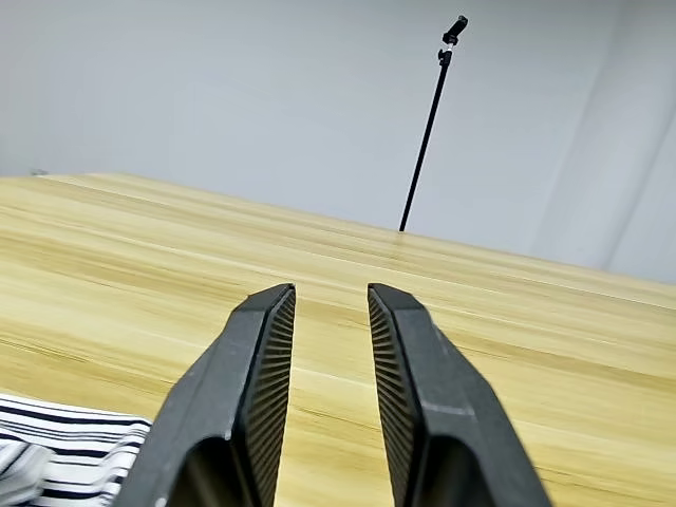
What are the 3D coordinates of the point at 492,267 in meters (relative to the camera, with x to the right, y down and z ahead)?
(0.317, -0.009, 0.656)

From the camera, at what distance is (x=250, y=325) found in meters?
0.071

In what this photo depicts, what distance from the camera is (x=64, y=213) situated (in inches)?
18.86

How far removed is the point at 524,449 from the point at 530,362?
293 mm

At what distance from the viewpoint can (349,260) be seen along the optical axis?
500 millimetres

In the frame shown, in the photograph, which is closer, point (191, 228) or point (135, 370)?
point (135, 370)

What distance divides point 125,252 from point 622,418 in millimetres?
512

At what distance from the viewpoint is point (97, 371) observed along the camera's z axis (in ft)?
0.685

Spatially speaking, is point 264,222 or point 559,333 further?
point 264,222

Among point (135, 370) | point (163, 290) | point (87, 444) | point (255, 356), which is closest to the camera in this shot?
point (255, 356)

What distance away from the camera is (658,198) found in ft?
3.208

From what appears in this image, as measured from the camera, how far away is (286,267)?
16.77 inches

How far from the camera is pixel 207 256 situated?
0.421m

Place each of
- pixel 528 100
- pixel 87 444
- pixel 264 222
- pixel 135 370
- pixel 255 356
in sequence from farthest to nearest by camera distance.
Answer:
1. pixel 528 100
2. pixel 264 222
3. pixel 135 370
4. pixel 87 444
5. pixel 255 356

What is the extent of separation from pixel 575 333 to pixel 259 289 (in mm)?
367

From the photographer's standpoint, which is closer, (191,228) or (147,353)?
(147,353)

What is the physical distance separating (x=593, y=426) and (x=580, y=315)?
252 mm

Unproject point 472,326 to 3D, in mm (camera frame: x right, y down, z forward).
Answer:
(145, 59, 346)

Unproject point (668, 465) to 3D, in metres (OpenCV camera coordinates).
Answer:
(0.215, 0.125, 0.200)

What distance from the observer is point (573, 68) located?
95.5cm

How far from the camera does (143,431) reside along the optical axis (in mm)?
169

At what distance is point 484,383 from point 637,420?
286 mm

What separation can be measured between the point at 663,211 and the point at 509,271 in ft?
2.517
